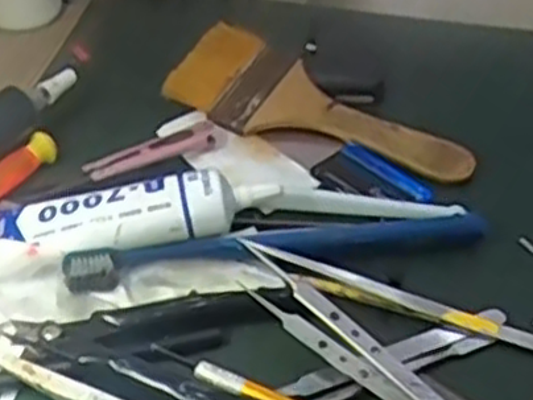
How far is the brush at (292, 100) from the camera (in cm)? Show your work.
Edges: (196, 42), (465, 182)
Real size across the view ~ 15.8 cm
Size in the image = sqrt((465 - 196)**2 + (182 - 42)**2) = 303 px
Focal length ~ 860 px
Depth = focal length * real size / size in the image = 860 * 15.8 / 303 = 44.8 cm
